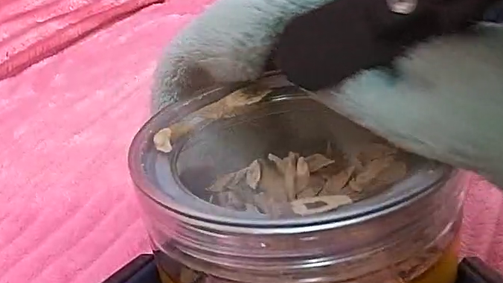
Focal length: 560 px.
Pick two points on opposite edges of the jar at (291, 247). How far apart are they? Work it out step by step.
Physical size ≈ 6.7 cm
Opposite edges: (153, 244), (456, 252)
Size in the image = √((456 - 153)² + (252 - 244)²) = 303 px
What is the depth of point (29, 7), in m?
0.488
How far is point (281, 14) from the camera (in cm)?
14.8
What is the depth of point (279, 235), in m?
0.101
